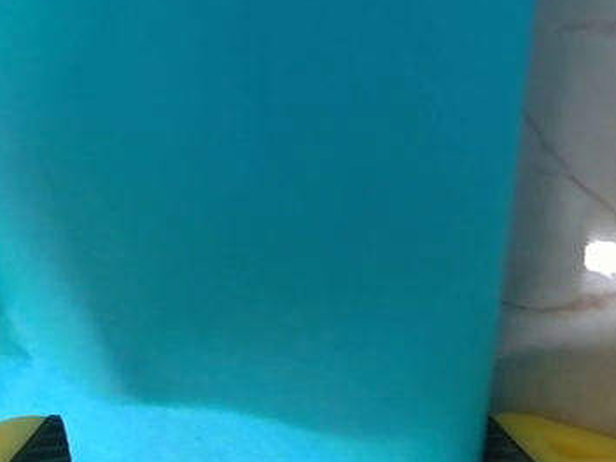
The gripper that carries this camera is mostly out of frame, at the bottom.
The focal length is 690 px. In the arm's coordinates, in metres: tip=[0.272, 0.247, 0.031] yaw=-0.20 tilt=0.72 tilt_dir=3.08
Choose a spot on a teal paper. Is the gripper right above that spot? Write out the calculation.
Teal paper: at (161, 46)
Where the gripper would land: (290, 426)
Offset right in the image ≈ -0.017 m
Offset up in the image ≈ 0.052 m
Image right, in the arm's axes = (cos(yaw), sin(yaw)) = (cos(-0.20), sin(-0.20)) = (0.980, -0.199)
Image up, in the arm's axes = (-sin(yaw), cos(yaw)) = (0.199, 0.980)
Move = offset right × image right + offset up × image up = -0.017 × (0.980, -0.199) + 0.052 × (0.199, 0.980) = (-0.006, 0.054) m
Target = tip + move = (0.272, 0.247) + (-0.006, 0.054) = (0.266, 0.301) m
Distance to move = √((-0.006)² + 0.054²) = 0.054 m
Lined up (within 0.02 m)? 0.054 ≥ 0.02, so no
